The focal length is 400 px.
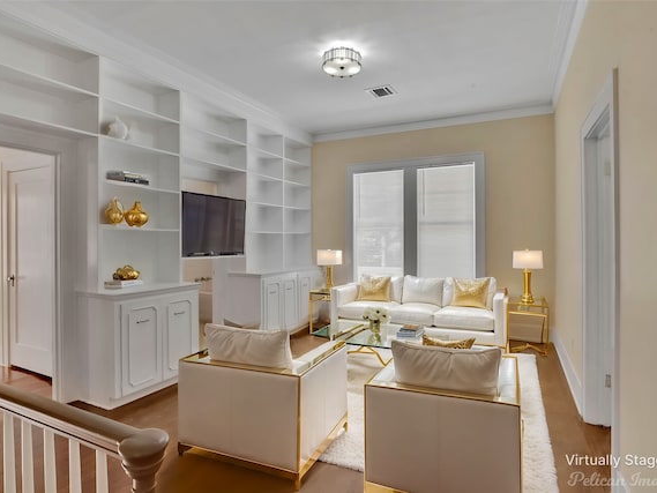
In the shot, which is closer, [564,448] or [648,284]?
[648,284]

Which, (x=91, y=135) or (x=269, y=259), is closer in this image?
(x=91, y=135)

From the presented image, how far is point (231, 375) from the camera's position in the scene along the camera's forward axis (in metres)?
2.31

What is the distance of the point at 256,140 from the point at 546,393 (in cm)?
465

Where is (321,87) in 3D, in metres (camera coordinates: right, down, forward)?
(-0.08, -1.79, 4.53)

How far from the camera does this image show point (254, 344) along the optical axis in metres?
2.35

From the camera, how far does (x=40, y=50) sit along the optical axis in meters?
3.15

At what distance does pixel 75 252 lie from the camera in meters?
3.41

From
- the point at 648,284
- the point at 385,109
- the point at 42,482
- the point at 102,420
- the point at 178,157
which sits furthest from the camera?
the point at 385,109

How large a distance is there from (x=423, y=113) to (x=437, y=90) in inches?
33.7

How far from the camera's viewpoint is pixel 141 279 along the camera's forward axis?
3996 mm

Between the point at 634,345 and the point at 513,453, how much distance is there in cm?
76

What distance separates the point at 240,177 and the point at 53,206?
2286 mm

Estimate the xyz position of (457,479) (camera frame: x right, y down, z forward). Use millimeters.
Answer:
(598, 1078, 1866)

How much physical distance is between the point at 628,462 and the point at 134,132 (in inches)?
176

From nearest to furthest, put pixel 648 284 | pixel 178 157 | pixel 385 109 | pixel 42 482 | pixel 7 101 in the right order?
pixel 648 284
pixel 42 482
pixel 7 101
pixel 178 157
pixel 385 109

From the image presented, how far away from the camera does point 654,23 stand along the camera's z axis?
5.18 ft

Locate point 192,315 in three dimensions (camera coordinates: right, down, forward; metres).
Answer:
(-1.36, 0.69, 4.01)

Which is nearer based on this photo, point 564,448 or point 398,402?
point 398,402

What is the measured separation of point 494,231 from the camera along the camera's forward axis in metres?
5.48

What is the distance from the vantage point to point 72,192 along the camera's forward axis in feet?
11.1

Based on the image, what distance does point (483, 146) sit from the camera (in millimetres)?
5532

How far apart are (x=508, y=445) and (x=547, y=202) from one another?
4.23 metres
